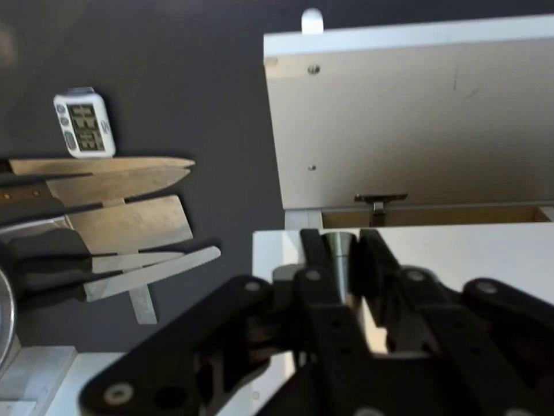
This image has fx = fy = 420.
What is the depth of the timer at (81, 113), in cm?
50.6
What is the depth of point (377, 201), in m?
0.56
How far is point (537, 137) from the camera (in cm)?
42.3
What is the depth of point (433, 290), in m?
0.12
